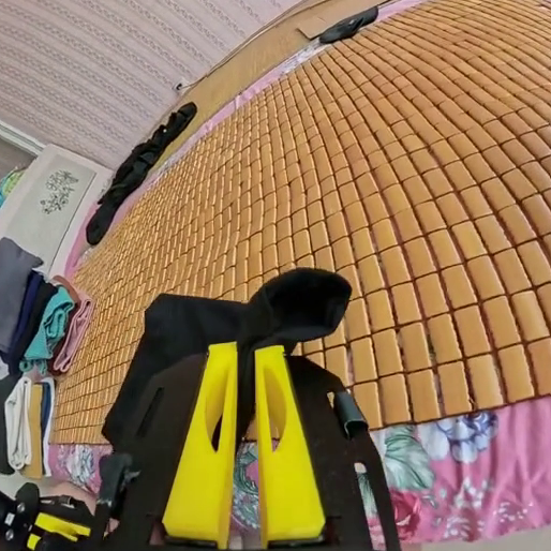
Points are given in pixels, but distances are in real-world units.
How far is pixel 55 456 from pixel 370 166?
1028 mm

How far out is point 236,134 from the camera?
0.740 m

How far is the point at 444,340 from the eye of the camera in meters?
0.224

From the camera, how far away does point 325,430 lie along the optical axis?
7.4 cm

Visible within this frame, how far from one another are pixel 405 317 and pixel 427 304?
0.022m

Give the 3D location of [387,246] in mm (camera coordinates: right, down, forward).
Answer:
(115, -33, 304)

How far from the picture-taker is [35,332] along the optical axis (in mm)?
712

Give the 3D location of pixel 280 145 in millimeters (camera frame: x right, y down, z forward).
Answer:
(13, -249, 560)

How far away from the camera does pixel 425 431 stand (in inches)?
7.85

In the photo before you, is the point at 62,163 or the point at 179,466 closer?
the point at 179,466

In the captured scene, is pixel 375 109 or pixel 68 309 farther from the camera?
pixel 68 309

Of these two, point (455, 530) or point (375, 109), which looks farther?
point (375, 109)

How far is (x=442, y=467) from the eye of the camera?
0.578 ft

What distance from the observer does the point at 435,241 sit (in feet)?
0.894

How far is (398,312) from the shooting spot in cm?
26.2

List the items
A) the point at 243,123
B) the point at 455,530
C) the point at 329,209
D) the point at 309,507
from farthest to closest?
the point at 243,123 → the point at 329,209 → the point at 455,530 → the point at 309,507

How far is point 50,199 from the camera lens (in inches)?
63.07

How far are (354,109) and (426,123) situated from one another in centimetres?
14.8

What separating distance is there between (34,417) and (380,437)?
1.020m

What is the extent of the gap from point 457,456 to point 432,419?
0.114 feet

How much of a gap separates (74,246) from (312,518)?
1.960m

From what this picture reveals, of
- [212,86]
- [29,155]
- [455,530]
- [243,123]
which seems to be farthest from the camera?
[29,155]

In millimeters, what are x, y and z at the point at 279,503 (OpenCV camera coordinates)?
(2, 49, 53)
